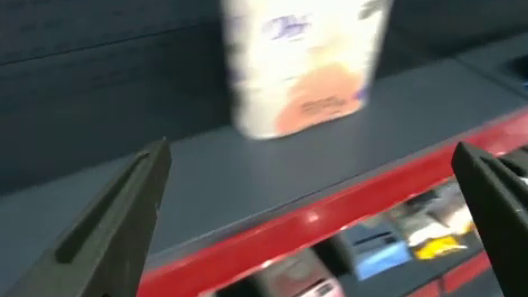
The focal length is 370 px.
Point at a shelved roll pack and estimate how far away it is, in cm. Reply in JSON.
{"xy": [305, 8], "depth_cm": 30.8}
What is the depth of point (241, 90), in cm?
36.0
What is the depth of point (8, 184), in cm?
37.3
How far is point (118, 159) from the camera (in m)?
0.396
